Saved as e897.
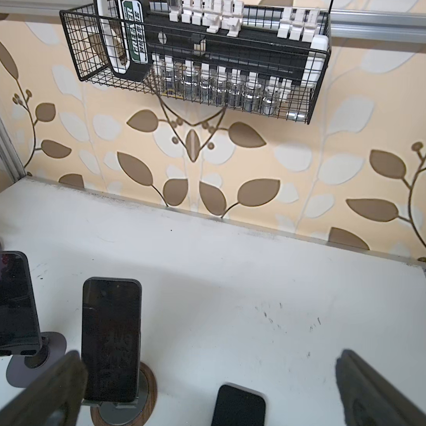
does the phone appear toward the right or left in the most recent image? Left.
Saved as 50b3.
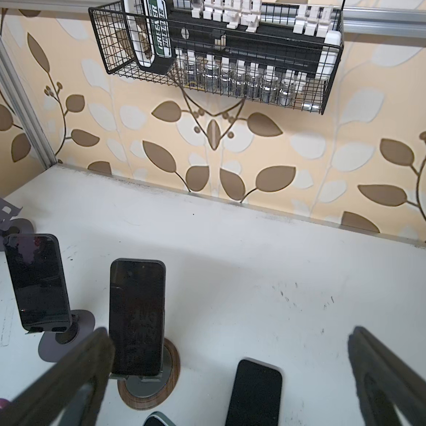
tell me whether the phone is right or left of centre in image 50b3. Left.
